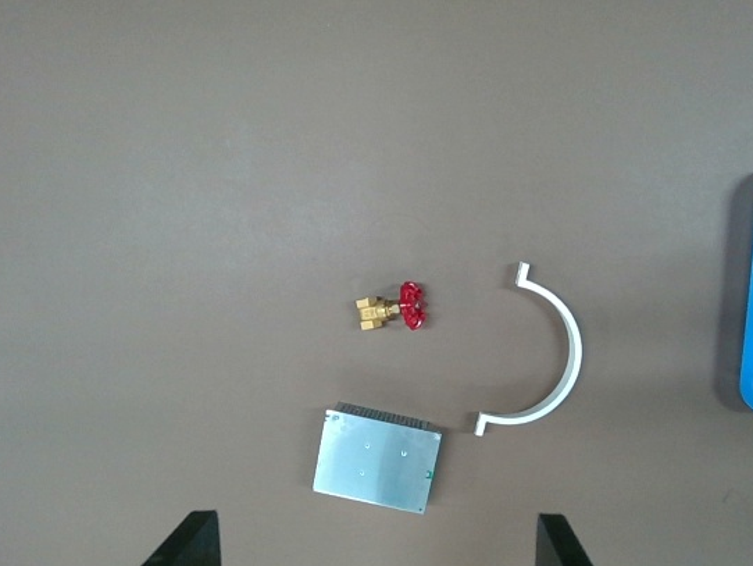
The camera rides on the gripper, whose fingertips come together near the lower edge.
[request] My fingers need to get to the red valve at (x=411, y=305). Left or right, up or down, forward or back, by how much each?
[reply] right by 0.4 inches, up by 2.5 inches, forward by 16.2 inches
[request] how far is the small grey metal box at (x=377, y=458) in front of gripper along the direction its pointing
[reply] 17.0 inches
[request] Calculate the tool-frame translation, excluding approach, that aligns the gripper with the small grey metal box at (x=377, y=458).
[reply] left by 1.1 inches, down by 4.3 inches
